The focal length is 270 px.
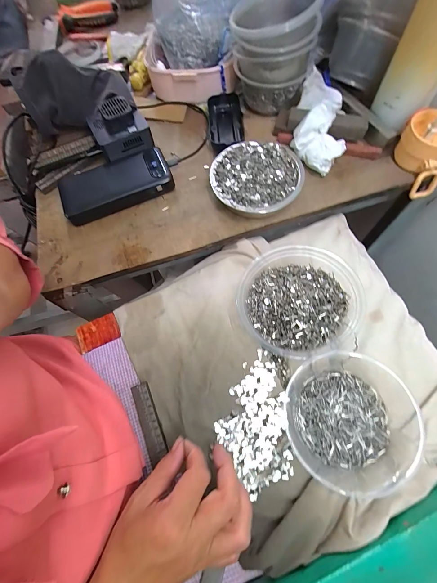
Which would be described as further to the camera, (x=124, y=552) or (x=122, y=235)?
(x=122, y=235)

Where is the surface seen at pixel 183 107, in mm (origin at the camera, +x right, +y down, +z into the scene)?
(-56, -292, 426)

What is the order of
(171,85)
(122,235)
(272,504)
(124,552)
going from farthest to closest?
(171,85), (122,235), (272,504), (124,552)

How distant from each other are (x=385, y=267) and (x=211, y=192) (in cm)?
39.6

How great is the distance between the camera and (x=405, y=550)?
212mm

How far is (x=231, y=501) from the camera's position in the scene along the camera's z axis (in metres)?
0.211

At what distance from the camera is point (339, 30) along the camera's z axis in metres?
0.387

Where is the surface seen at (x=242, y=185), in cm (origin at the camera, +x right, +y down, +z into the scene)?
(3.2, -14.0, 35.2)

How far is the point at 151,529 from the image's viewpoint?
0.196 metres

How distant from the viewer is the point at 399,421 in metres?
0.293

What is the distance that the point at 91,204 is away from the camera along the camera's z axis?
1.180ft

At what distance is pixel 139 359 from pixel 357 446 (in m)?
0.252

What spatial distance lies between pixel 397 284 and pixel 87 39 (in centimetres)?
76.6

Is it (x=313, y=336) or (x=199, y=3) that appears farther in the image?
(x=199, y=3)

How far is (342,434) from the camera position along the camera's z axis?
26.9 centimetres

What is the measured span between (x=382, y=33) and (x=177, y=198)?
1.144 ft

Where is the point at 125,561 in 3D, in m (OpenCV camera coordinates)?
(-0.067, 0.195, 0.194)

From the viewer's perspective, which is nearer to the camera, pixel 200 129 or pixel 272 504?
pixel 272 504

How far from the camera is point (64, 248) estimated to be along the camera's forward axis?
0.366 m

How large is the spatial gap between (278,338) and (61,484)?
238 millimetres

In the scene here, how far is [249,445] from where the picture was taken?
28.4 cm

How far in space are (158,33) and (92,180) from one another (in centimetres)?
27.7

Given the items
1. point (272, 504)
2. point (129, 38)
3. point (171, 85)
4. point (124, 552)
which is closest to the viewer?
point (124, 552)
